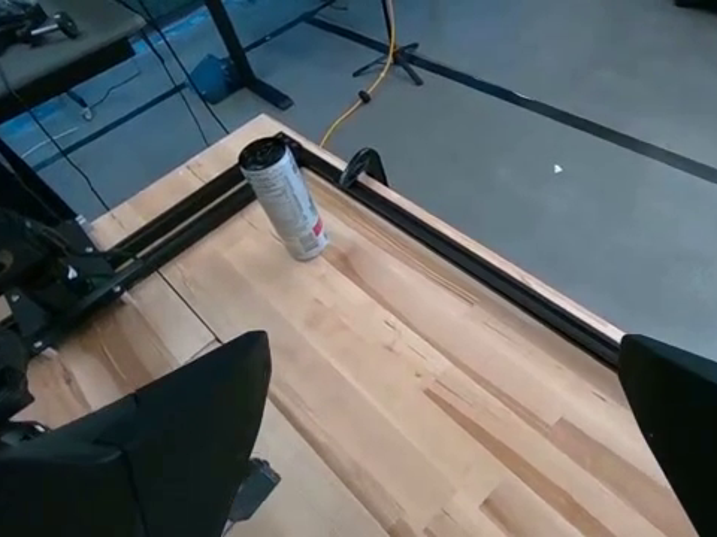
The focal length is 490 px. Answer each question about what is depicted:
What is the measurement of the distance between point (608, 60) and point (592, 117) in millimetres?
465

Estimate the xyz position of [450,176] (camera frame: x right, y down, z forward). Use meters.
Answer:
(0.381, -0.377, 1.957)

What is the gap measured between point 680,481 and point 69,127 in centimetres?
341.8

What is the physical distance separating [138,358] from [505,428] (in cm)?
43.7

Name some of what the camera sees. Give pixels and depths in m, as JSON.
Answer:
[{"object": "single white can", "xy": [284, 200], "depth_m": 0.565}]

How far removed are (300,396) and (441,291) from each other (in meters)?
0.195

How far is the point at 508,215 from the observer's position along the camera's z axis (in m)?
1.754

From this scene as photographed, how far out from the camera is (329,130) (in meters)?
2.352

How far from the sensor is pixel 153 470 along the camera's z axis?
0.068m

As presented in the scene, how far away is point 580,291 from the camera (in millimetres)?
1476

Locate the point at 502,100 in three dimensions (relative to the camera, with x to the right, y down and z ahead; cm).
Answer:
(67.8, -78.8, 220.2)

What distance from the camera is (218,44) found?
123.36 inches

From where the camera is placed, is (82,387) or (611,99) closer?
(82,387)

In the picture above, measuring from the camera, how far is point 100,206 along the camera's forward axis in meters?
2.395

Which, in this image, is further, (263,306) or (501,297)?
(263,306)

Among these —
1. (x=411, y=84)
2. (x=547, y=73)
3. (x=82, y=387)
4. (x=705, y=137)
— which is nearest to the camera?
(x=82, y=387)

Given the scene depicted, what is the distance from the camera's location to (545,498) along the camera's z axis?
40.0 centimetres

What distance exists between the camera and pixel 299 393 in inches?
20.70
